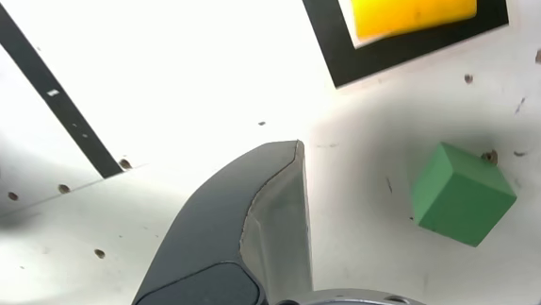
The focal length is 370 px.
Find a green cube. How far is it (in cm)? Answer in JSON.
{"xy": [462, 193], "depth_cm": 20.2}
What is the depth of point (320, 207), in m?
0.267
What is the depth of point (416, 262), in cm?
28.2
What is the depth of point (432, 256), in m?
0.277
